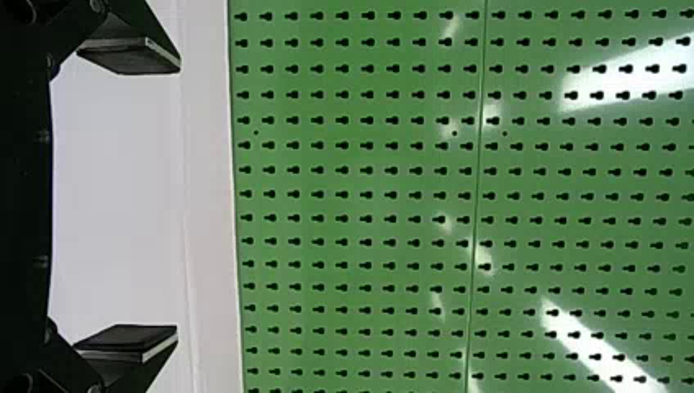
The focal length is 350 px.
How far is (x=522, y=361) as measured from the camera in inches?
30.45

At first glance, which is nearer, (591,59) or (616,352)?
(591,59)

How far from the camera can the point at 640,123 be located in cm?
70.4

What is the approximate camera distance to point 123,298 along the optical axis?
40.3 centimetres

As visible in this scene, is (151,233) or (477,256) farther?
(477,256)

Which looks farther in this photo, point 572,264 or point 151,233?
point 572,264

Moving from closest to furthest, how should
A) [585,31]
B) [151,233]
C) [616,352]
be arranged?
[151,233] → [585,31] → [616,352]

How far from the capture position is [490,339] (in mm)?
771

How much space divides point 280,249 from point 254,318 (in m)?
0.171

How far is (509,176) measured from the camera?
0.727 m

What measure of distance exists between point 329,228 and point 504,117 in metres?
0.426

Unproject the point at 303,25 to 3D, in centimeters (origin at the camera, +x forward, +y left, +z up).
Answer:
(70.7, 9.1, 35.1)

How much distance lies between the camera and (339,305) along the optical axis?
77.5 centimetres

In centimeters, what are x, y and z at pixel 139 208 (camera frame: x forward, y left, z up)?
(42.9, 25.5, -1.1)

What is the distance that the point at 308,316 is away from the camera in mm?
782

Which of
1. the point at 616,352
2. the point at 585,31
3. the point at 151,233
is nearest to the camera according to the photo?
the point at 151,233

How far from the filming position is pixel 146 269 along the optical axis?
445 millimetres

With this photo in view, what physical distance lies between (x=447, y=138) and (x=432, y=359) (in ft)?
1.587

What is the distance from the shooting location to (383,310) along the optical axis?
2.535 feet

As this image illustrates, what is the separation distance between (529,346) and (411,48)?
2.245ft

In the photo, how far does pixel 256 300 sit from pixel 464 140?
0.565 metres

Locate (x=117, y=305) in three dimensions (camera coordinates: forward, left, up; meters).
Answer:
(0.393, 0.260, -0.119)

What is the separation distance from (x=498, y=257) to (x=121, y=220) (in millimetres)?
680
